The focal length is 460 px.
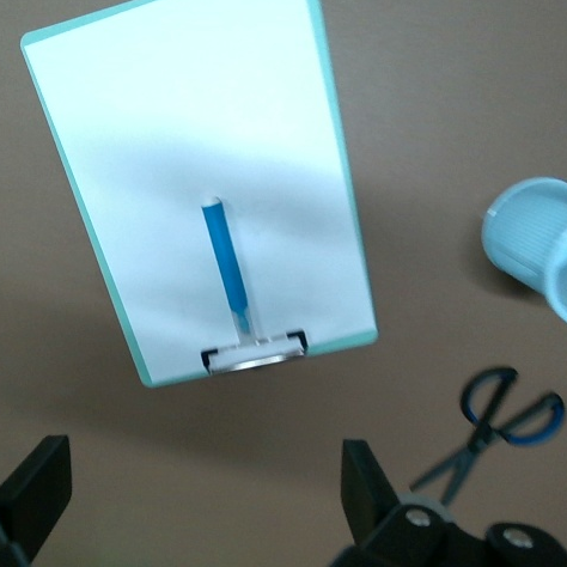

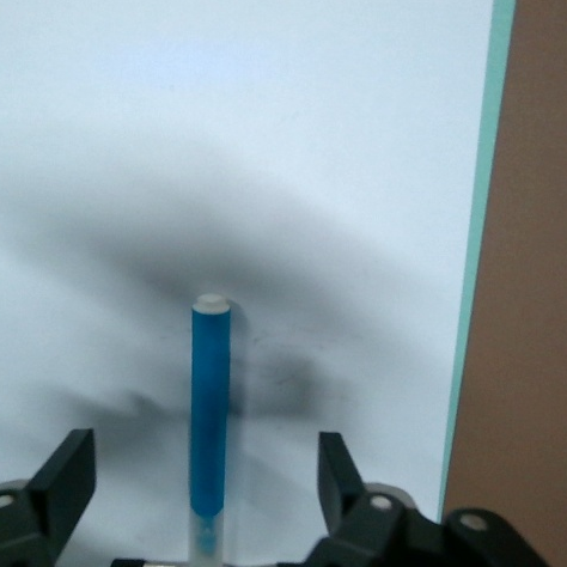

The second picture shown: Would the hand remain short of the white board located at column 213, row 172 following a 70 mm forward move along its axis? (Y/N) N.
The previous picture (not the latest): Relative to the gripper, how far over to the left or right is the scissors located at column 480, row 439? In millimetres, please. 241 right
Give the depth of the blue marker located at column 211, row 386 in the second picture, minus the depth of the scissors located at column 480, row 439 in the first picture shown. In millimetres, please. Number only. -247
